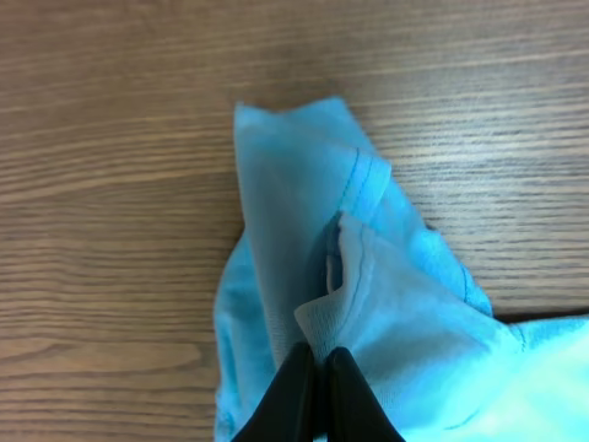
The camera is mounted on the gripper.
As far as I can tell, the spot at pixel (15, 368) is 24 cm from the camera.
The spot at pixel (394, 79) has a depth from the camera of 18 cm.
The real-world distance between the spot at pixel (394, 79) and the spot at pixel (527, 74) is approximately 6 cm.
Measured in 3D, the distance from the spot at pixel (454, 241) to the spot at pixel (15, 368) is 25 cm.
The camera is separated from the spot at pixel (465, 76) by 17 cm.
Along the camera's viewing axis, the spot at pixel (265, 366) is 19 cm out.
The distance between the lens and the spot at pixel (527, 74) is 17 cm.
The distance separating the spot at pixel (465, 76) and the spot at pixel (578, 53) is roughly 5 cm.
